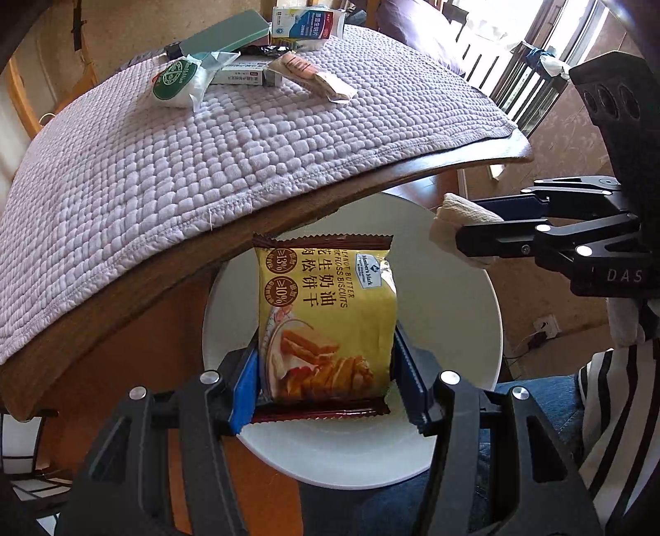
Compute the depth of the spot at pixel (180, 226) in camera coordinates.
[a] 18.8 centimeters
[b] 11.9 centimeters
[b] 11.9 centimeters
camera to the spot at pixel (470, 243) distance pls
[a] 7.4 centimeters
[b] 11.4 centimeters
[b] 11.4 centimeters
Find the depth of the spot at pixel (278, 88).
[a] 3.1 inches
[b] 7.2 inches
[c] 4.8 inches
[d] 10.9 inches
[b] 7.2 inches
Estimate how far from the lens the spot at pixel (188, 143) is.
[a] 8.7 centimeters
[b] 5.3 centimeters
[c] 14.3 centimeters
[c] 14.3 centimeters
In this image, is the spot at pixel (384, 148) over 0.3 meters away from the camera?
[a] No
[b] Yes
[a] No
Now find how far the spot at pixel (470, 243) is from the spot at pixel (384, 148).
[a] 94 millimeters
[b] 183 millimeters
[a] 94 millimeters
